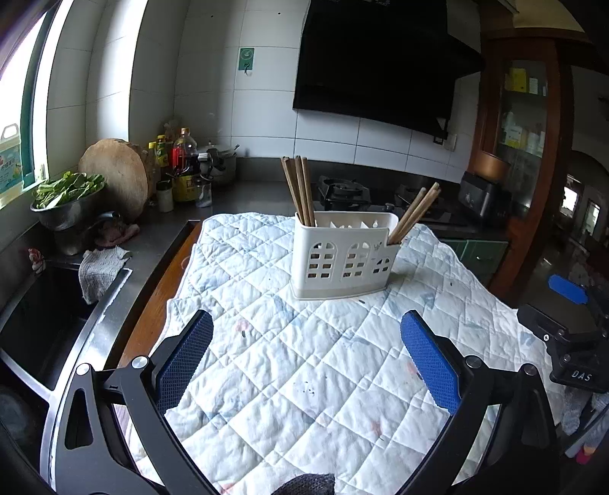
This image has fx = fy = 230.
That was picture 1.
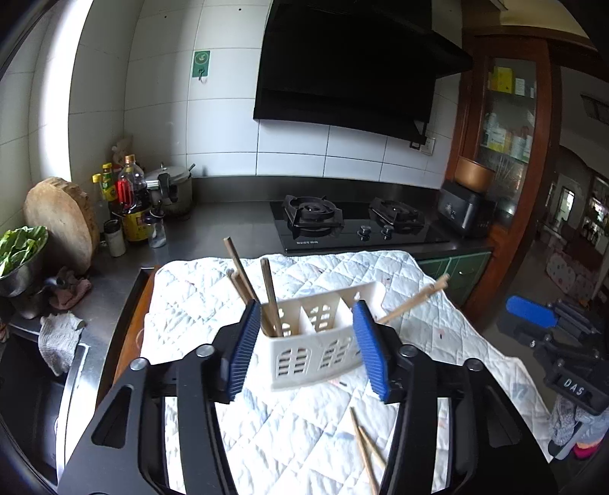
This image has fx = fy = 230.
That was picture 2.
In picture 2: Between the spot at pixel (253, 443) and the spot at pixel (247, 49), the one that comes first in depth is the spot at pixel (253, 443).
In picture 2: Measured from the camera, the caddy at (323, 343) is 270 millimeters away.
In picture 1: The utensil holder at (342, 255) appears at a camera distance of 373 millimeters.
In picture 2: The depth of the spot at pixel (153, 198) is 704 millimeters.
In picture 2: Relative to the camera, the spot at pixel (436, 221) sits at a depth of 1086 millimeters.
